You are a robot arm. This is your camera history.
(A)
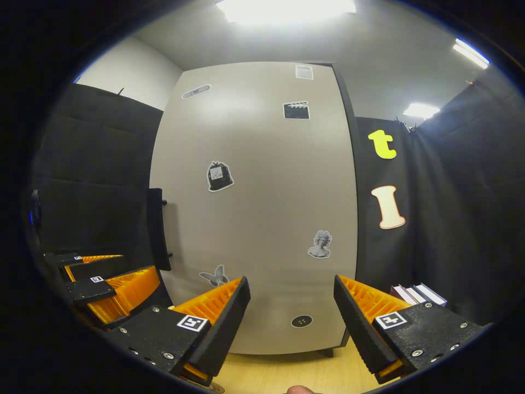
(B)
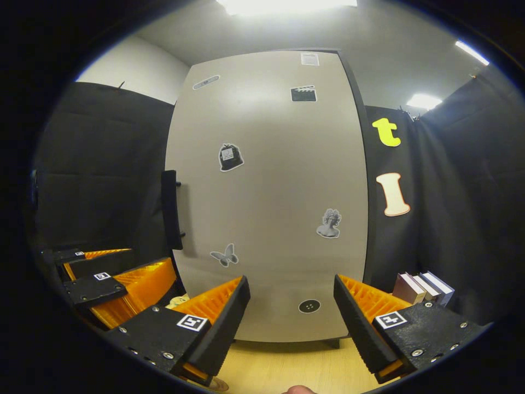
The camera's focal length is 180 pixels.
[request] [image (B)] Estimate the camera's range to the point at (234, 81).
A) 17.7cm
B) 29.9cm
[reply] B
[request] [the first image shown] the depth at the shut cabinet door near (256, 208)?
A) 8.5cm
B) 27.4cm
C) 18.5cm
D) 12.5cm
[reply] B
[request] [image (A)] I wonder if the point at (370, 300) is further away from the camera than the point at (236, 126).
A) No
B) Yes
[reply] A
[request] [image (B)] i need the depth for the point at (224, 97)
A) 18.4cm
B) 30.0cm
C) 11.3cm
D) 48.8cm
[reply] B
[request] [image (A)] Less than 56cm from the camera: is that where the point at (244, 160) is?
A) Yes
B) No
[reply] A
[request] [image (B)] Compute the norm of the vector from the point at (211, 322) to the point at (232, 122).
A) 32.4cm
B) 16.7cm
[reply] A
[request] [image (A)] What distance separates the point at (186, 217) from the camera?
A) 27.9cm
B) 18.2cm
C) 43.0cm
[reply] A
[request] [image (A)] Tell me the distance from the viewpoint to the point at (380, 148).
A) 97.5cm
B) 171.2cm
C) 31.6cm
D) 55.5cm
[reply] A
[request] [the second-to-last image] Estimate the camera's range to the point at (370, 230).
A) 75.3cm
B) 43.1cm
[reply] A
